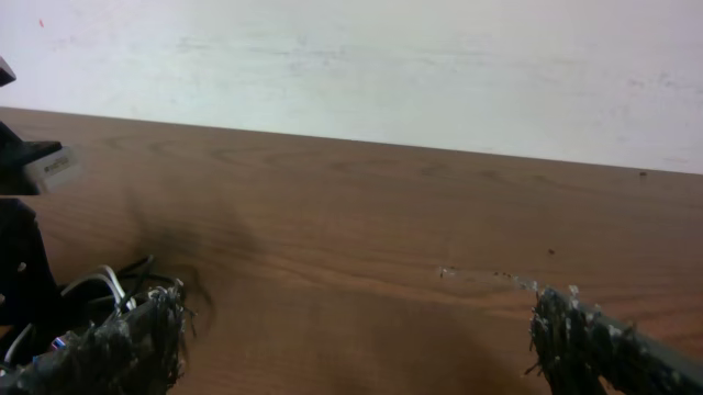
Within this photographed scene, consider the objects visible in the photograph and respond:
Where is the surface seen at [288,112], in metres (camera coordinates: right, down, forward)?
(-0.102, -0.142, 0.605)

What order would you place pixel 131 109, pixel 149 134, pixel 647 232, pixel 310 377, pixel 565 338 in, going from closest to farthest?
pixel 565 338 → pixel 310 377 → pixel 647 232 → pixel 149 134 → pixel 131 109

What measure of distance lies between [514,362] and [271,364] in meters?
0.18

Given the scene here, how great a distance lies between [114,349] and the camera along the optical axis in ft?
0.23

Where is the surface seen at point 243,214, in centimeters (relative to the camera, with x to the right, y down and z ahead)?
(-12.3, 2.2, 41.8)

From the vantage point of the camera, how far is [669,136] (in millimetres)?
509

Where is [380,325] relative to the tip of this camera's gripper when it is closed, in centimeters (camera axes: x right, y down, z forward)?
(2.6, 7.0, 19.4)

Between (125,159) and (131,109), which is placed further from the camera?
(131,109)

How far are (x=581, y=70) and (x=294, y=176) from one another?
1.396 feet

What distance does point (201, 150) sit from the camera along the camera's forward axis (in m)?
0.56

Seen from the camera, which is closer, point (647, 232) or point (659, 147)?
point (647, 232)

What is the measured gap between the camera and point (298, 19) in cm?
53.2

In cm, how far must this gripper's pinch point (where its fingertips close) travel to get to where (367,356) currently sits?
19.0

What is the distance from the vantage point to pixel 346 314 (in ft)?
0.98

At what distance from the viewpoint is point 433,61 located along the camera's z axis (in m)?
0.52

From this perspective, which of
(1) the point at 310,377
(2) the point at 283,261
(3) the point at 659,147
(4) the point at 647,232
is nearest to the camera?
(1) the point at 310,377

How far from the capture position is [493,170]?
52.3 cm

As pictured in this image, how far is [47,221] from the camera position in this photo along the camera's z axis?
40.1 cm

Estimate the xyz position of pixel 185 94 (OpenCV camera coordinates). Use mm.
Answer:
(-290, -179, 629)

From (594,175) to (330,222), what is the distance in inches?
15.86

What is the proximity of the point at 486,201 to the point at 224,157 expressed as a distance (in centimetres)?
38.2

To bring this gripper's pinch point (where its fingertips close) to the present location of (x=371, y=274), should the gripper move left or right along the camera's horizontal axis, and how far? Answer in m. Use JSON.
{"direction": "right", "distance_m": 0.022}

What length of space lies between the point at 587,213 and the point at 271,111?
0.49 metres

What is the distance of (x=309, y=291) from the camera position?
319 mm

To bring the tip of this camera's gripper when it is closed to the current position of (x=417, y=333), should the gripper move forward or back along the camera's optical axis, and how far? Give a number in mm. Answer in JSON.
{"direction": "forward", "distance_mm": 188}

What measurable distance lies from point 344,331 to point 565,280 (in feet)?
0.71

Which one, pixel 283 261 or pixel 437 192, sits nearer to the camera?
pixel 283 261
